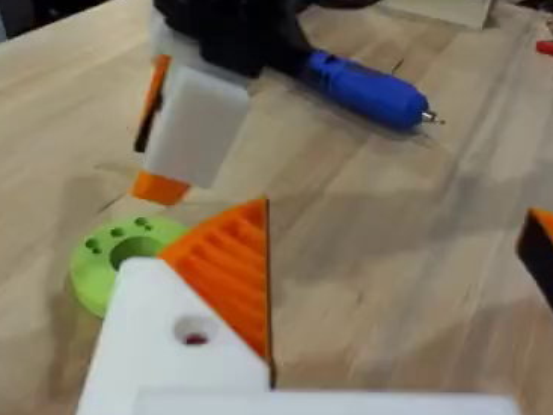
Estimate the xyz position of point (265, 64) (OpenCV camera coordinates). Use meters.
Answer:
(-0.005, -0.063, 0.240)

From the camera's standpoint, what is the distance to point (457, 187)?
1.618ft

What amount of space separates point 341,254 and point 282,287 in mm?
58

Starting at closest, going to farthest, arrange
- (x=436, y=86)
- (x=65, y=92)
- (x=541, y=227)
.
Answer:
(x=541, y=227) < (x=65, y=92) < (x=436, y=86)

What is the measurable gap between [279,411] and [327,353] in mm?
254

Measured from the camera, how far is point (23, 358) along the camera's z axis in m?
0.33

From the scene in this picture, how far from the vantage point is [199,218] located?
1.430ft

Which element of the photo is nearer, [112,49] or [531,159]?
[531,159]

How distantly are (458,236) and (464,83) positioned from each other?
0.936ft

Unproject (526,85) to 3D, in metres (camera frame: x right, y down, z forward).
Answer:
(0.301, -0.147, 0.664)

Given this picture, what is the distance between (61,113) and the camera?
1.777ft

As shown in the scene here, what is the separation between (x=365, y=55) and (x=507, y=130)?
0.691 ft

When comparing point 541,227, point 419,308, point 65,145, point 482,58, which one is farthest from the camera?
point 482,58

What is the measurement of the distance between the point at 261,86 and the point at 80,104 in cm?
19.5

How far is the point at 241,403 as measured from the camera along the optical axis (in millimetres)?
102

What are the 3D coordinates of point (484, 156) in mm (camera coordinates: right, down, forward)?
(202, -50, 536)

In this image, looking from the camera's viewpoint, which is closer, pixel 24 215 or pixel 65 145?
pixel 24 215

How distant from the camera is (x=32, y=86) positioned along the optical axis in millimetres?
580

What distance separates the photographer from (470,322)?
1.228ft

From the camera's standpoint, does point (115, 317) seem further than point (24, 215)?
No

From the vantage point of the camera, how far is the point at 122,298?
0.14 metres

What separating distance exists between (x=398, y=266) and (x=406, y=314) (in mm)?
46

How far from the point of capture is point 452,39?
0.76 metres
